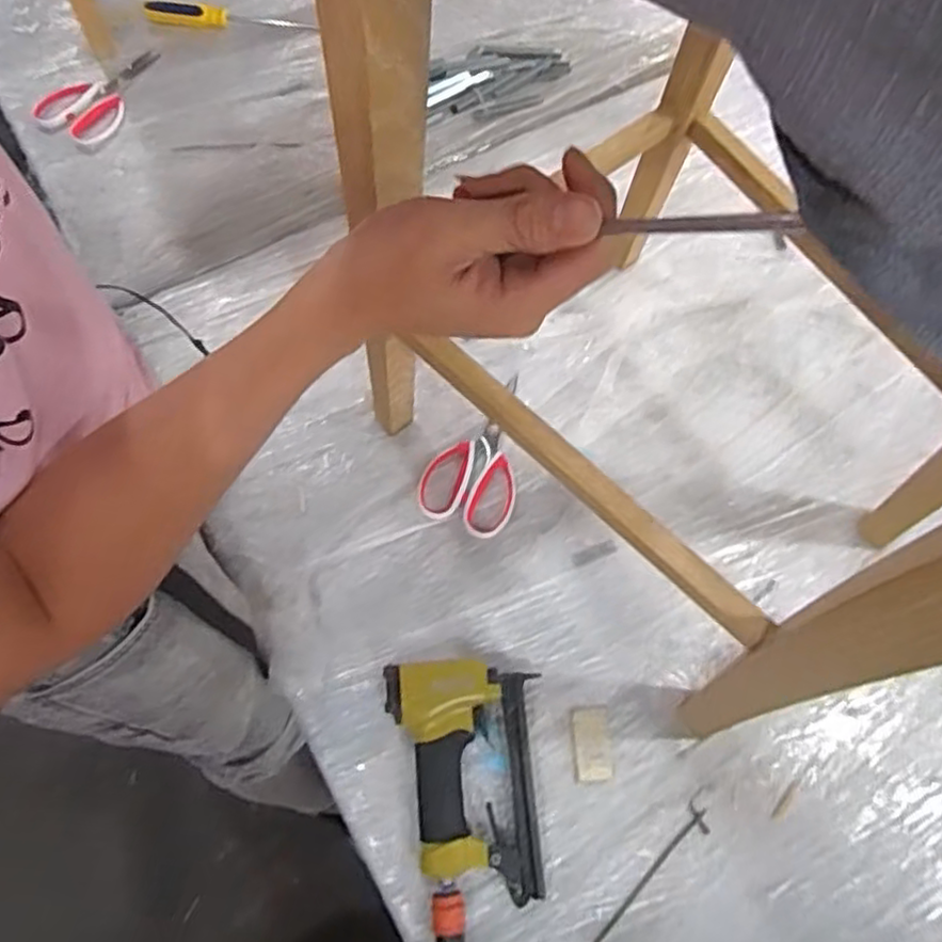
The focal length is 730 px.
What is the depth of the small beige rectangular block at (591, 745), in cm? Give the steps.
Edge pixels: (586, 707), (595, 784)
Real size ~ 7.2 cm
Size in the image = sqrt((595 - 586)**2 + (784 - 707)**2) = 78 px
Distance = focal length * real size / size in the image = 730 * 7.2 / 78 = 67.4 cm
